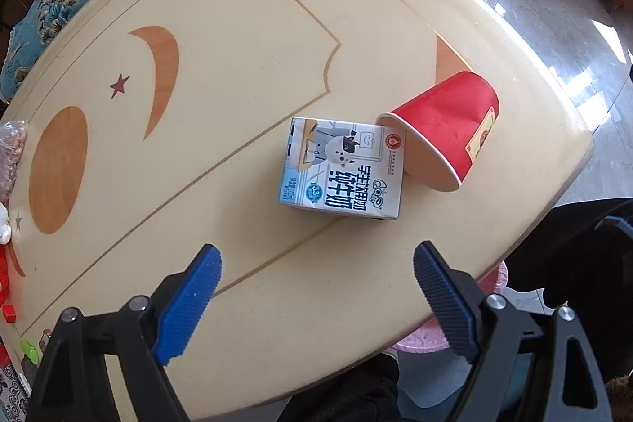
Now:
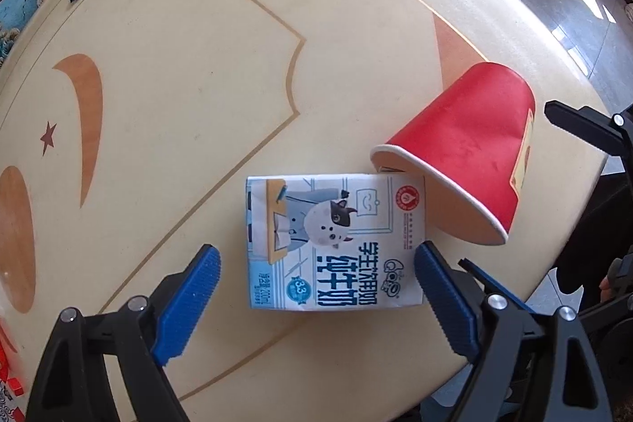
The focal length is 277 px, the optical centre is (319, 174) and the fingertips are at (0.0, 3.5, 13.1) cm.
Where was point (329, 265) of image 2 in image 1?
[337, 177]
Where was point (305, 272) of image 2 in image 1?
[321, 180]
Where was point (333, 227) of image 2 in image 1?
[343, 153]
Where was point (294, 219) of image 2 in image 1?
[319, 145]
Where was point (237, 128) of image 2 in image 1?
[285, 95]
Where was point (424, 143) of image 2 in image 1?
[411, 114]
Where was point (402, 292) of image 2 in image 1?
[384, 205]
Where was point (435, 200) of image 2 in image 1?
[413, 150]
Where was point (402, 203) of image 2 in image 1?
[389, 144]
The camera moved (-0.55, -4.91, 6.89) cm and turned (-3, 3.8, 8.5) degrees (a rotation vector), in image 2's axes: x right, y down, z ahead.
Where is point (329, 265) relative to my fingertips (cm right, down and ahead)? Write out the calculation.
In image 1: (337, 177)
Lens distortion: small
Without the rotation = (337, 177) rotated by (3, -3.8, -8.5) degrees = (318, 161)
Shift in y = 161 − 265 = -104 px
Pixels from centre = 161 − 174 = -13 px
Depth = (focal length × move down − pixels from centre × move ahead) ÷ shift = (277 × (-4.91) − (-13) × 6.89) ÷ (-104) = (-1360.07 − (-89.57)) ÷ (-104) = -1270.5 ÷ (-104) = 12.2 cm
Right of the camera ≈ 0.4 cm
Down from the camera ≈ 4.2 cm
Offset = (right, down, depth) − fingertips = (0.4, 4.2, 12.2) − (0.0, 3.5, 13.1) = (0.4, 0.7, -0.9) cm
Is that point where the fingertips would close? yes
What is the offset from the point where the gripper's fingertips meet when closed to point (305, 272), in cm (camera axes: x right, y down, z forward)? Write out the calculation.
In image 1: (321, 180)
Lens distortion: small
Without the rotation = (321, 180) rotated by (3, -3.8, -8.5) degrees = (302, 167)
Shift in y = 167 − 272 = -105 px
Pixels from centre = 167 − 174 = -7 px
Depth = (focal length × move down − pixels from centre × move ahead) ÷ shift = (277 × (-4.91) − (-7) × 6.89) ÷ (-105) = (-1360.07 − (-48.23)) ÷ (-105) = -1311.84 ÷ (-105) = 12.5 cm
Right of the camera ≈ -0.7 cm
Down from the camera ≈ 4.6 cm
Offset = (right, down, depth) − fingertips = (-0.7, 4.6, 12.5) − (0.0, 3.5, 13.1) = (-0.7, 1.1, -0.6) cm
Is that point where the fingertips would close? yes
